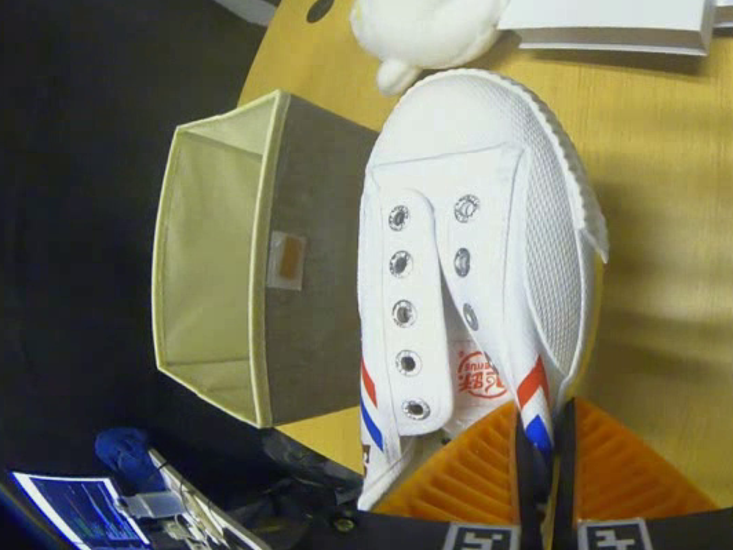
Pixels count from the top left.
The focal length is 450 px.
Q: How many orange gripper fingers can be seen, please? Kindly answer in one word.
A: Two
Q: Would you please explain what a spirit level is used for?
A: A spirit level is used to check whether a surface is perfectly horizontal or vertical.
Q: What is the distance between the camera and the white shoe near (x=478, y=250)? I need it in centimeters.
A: 12.4 cm
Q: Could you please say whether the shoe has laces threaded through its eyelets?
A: No, it has no laces.
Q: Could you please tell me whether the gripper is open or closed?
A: Nearly closed
